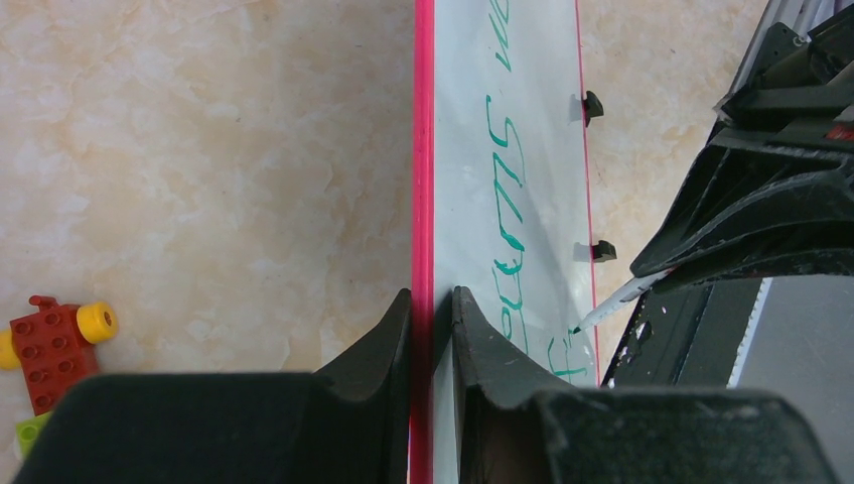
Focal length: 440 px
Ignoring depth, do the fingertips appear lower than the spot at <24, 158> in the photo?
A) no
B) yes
B)

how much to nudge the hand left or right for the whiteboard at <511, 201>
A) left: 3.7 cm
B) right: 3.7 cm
B)

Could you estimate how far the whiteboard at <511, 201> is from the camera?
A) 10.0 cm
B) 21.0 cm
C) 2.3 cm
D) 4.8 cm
B)

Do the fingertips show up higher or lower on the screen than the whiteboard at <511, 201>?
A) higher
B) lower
B)

